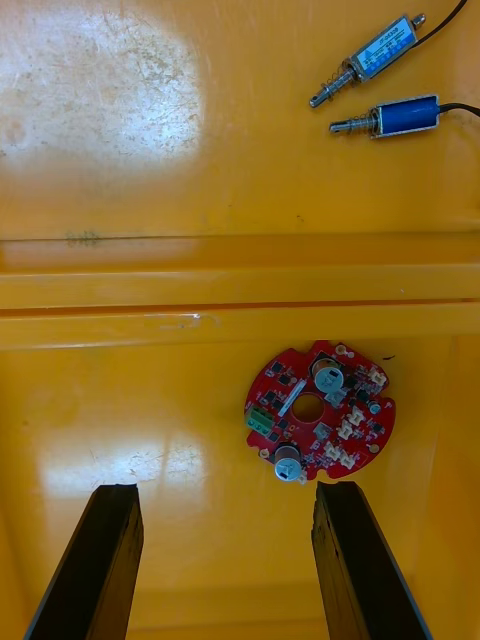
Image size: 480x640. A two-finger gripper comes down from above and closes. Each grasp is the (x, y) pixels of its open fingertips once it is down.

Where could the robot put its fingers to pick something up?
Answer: [[309, 142], [448, 106]]

